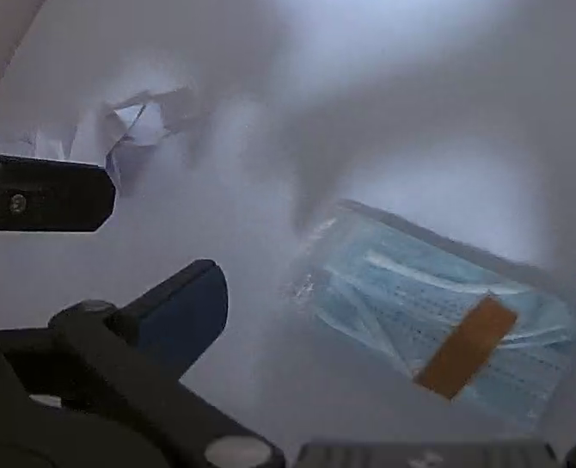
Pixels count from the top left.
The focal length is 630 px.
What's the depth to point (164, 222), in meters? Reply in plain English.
The camera sees point (164, 222) at a depth of 0.226 m.
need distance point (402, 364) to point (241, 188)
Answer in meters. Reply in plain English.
The segment joining point (402, 364) and point (241, 188) has a length of 0.083 m.
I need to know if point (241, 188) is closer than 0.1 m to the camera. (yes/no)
No
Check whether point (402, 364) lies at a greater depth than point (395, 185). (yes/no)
No
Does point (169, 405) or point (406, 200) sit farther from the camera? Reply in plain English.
Of point (169, 405) and point (406, 200), the one farther from the camera is point (406, 200).
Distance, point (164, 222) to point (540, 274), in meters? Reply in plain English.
Measured in 3D, the distance from point (164, 222) to point (540, 274) is 0.128 m.
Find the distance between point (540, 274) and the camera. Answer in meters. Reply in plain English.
Relative to the camera, point (540, 274) sits at a depth of 0.184 m.
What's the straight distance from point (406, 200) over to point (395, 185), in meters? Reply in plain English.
A string stretched from point (406, 200) to point (395, 185) would measure 0.007 m.
